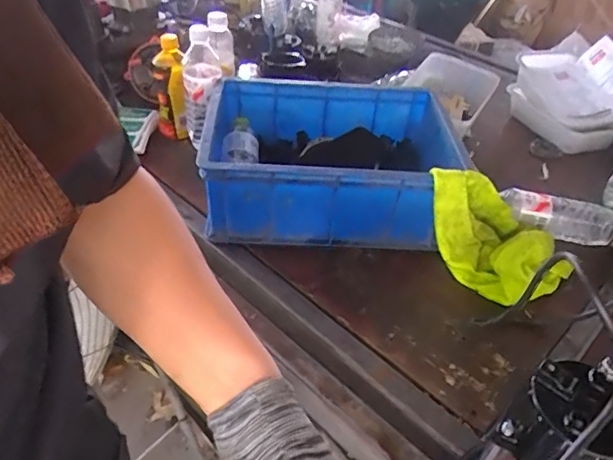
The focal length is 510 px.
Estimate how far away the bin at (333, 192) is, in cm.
88.9
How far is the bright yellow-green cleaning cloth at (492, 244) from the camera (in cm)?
75.5
